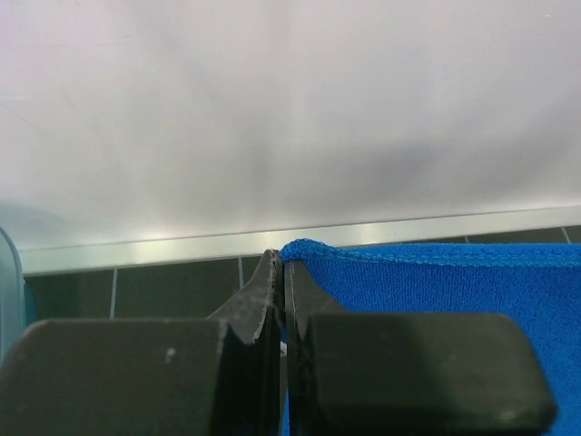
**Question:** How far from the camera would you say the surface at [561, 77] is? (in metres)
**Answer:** The distance between the lens and the surface at [561, 77] is 0.195 m.

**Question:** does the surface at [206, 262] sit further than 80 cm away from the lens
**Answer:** No.

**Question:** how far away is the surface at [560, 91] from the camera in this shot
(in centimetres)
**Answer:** The estimated depth of the surface at [560, 91] from the camera is 20.5 cm.

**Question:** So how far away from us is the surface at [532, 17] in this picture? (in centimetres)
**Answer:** From the viewpoint of this photo, the surface at [532, 17] is 15.7 cm away.

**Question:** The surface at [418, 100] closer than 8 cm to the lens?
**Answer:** No.

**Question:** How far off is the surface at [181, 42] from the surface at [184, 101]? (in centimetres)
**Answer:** As the crow flies, the surface at [184, 101] to the surface at [181, 42] is 3.4 cm.

